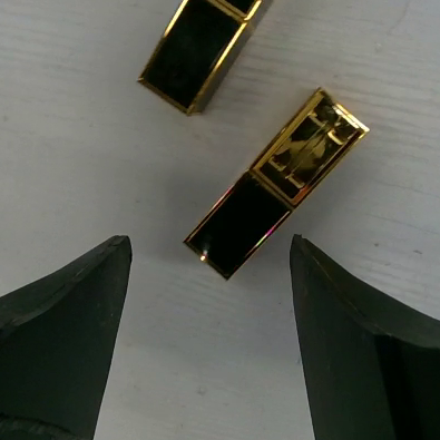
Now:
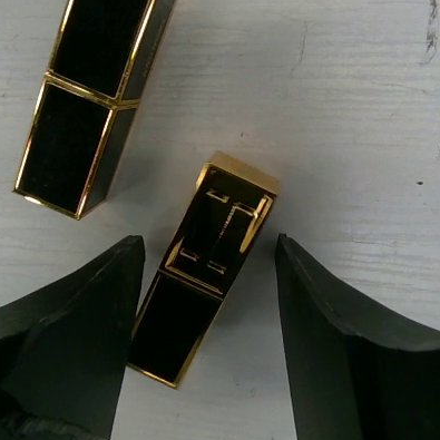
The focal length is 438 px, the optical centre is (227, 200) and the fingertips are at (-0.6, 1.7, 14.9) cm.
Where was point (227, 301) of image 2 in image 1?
[295, 214]
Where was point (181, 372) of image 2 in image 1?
[238, 262]
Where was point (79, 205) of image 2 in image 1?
[192, 103]
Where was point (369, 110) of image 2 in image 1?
out of view
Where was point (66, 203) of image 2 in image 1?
[181, 98]
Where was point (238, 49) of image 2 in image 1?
[349, 2]
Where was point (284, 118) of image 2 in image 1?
[374, 69]
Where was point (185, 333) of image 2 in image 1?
[253, 229]
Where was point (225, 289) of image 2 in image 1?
[297, 201]
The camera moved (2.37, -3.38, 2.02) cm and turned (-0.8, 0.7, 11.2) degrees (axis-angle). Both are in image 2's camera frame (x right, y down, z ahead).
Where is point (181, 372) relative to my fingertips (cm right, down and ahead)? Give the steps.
In image 1: (238, 262)
Lens distortion: small
With the camera's turn undone = (238, 262) rotated by (0.8, -0.7, -11.2) degrees = (244, 253)
Parallax in y = 253 - 372 = -119 px
Pixels from centre = 253 - 200 = 53 px
Depth = (focal length * move down - pixels from centre * move ahead) / parallax = (438 * (-3.38) - 53 * 2.02) / (-119) = (-1480.44 - 107.06) / (-119) = -1587.5 / (-119) = 13.3 cm
Right of the camera = (x - centre x) * depth / focal length = (181 - 227) * 13.3 / 438 = -1.4 cm
Down from the camera = (y - centre y) * depth / focal length = (372 - 200) * 13.3 / 438 = 5.2 cm
From the fingertips = (right, down, depth) - fingertips = (-1.4, 5.2, 13.3) - (-0.6, 1.7, 14.9) = (-0.8, 3.5, -1.6) cm
Between the fingers? maybe
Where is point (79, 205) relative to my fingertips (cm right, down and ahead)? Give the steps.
In image 1: (192, 103)
Lens distortion: small
With the camera's turn undone = (192, 103) rotated by (0.8, -0.7, -11.2) degrees = (168, 106)
Parallax in y = 106 - 205 = -99 px
Pixels from centre = 106 - 200 = -94 px
Depth = (focal length * move down - pixels from centre * move ahead) / parallax = (438 * (-3.38) - (-94) * 2.02) / (-99) = (-1480.44 - (-189.88)) / (-99) = -1290.56 / (-99) = 13.0 cm
Right of the camera = (x - centre x) * depth / focal length = (79 - 227) * 13.0 / 438 = -4.4 cm
Down from the camera = (y - centre y) * depth / focal length = (205 - 200) * 13.0 / 438 = 0.1 cm
From the fingertips = (right, down, depth) - fingertips = (-4.4, 0.1, 13.0) - (-0.6, 1.7, 14.9) = (-3.8, -1.6, -1.9) cm
Between the fingers? no
